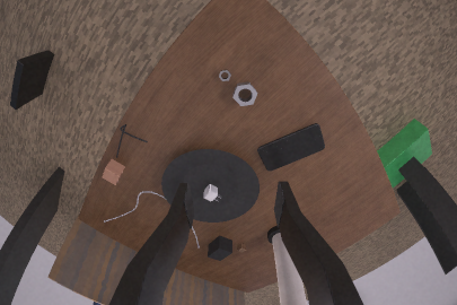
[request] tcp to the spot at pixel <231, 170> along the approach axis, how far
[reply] 11.1 in.
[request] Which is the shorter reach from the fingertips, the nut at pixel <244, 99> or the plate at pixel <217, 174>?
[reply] The nut.
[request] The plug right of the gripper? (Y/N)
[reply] N.
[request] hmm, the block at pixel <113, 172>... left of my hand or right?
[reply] Left.
